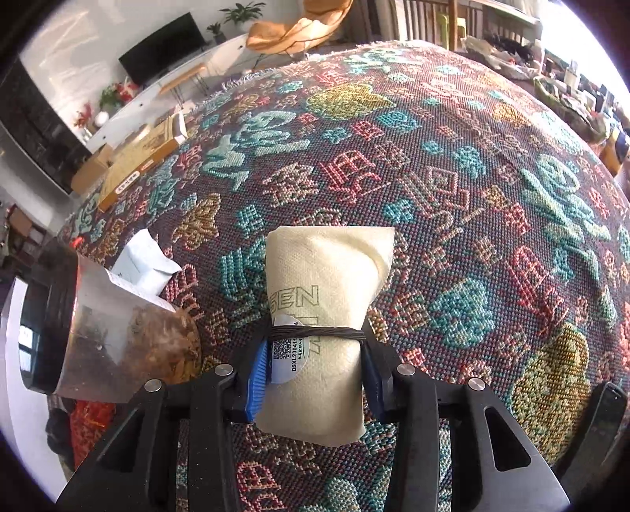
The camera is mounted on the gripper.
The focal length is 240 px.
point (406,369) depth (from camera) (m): 0.074
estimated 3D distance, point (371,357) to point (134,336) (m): 0.172
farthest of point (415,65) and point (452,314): point (415,65)
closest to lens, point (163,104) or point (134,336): point (134,336)
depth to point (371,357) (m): 0.085
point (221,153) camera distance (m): 0.254
